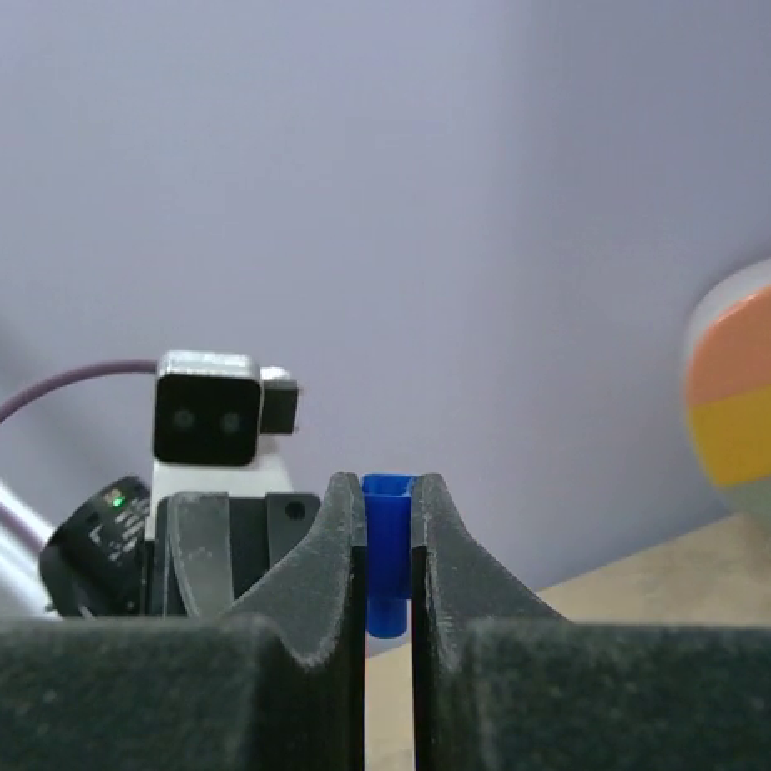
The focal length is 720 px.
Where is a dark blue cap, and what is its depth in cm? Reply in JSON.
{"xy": [386, 559], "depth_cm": 11.7}
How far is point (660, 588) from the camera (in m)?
0.712
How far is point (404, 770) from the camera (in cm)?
61.5
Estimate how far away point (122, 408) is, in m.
0.790
